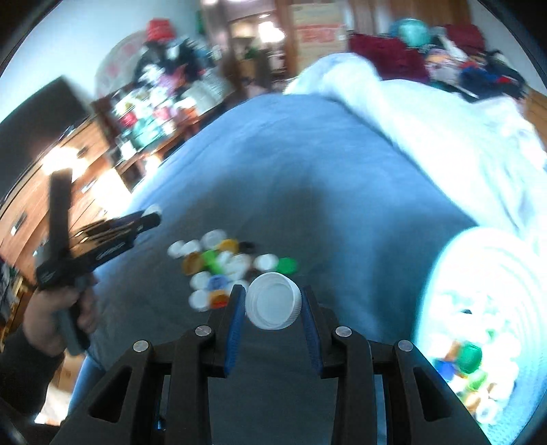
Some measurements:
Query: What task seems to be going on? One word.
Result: Sorting
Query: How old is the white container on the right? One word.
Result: Unknown
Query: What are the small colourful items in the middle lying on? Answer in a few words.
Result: On a dark blue sheet
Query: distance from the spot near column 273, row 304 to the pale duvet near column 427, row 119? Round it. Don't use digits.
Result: seventy-seven centimetres
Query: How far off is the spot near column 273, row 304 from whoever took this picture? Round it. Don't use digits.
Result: eleven centimetres
